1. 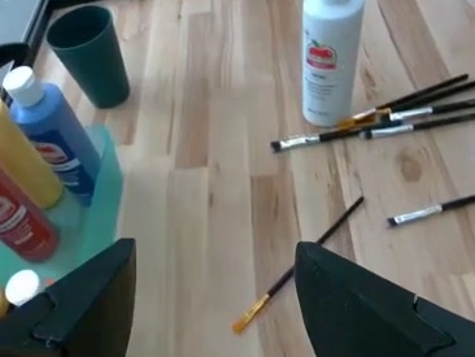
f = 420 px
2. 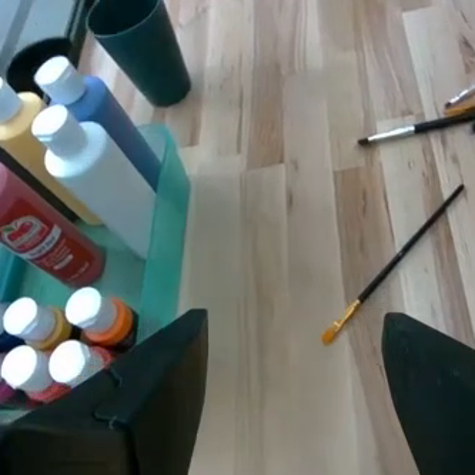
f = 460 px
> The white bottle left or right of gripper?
Left.
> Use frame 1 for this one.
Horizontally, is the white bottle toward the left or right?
Right.
